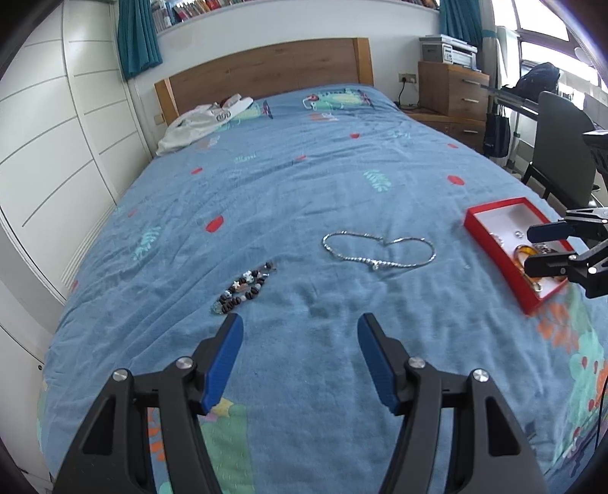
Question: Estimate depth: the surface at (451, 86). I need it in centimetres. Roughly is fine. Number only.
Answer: 106

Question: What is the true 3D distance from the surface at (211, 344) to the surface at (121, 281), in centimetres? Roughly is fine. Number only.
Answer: 44

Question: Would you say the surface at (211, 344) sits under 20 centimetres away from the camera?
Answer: yes

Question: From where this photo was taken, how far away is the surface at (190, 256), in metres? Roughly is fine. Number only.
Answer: 0.37

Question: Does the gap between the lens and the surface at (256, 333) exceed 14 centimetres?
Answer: yes

